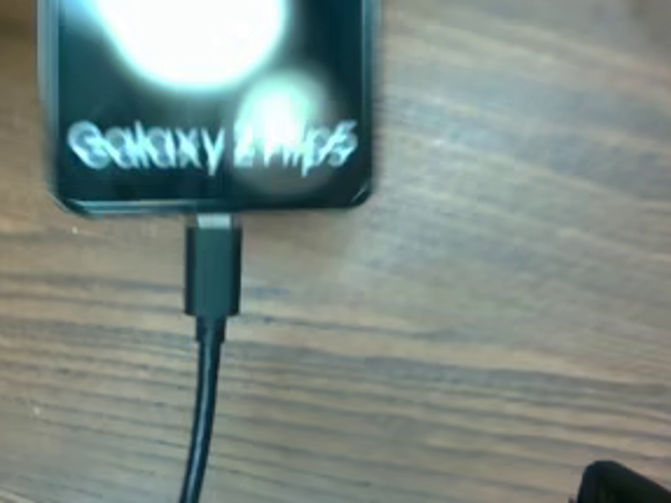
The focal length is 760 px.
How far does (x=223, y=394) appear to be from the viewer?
0.328m

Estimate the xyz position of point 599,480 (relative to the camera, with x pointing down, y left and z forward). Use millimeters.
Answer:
(27, -31, 97)

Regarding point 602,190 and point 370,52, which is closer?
point 370,52

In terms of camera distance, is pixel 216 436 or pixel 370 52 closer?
pixel 370 52

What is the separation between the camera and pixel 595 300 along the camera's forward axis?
0.330 meters

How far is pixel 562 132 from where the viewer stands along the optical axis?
331mm

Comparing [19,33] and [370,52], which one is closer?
[370,52]

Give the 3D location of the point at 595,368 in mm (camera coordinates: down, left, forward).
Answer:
(47, -103, 329)

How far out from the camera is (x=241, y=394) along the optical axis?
0.328 meters

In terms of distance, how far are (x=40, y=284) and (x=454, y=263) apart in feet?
0.596

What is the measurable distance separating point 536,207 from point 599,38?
0.075 meters

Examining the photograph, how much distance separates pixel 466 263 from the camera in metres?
0.330

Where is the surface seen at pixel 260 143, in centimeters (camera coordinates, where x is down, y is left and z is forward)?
(-2.3, 1.6, 16.0)

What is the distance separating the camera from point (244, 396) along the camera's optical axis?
32.8cm

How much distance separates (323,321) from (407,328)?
0.035 metres

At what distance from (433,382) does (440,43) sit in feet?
0.469

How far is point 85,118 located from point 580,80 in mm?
242

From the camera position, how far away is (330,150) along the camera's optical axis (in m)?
0.166

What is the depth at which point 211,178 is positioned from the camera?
6.19 inches

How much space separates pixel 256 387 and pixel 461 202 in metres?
0.117

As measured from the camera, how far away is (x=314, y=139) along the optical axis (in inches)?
6.47
